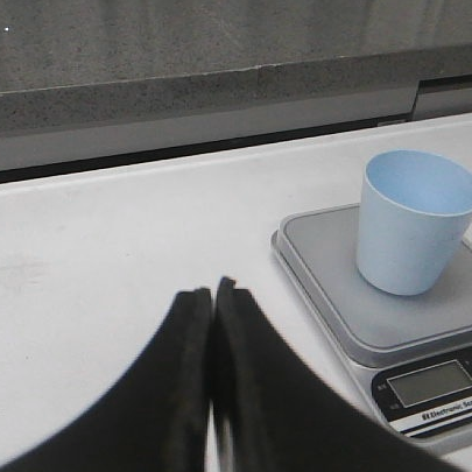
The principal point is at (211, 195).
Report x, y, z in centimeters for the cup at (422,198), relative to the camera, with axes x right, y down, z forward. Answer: (15.4, 0.2, 41.9)
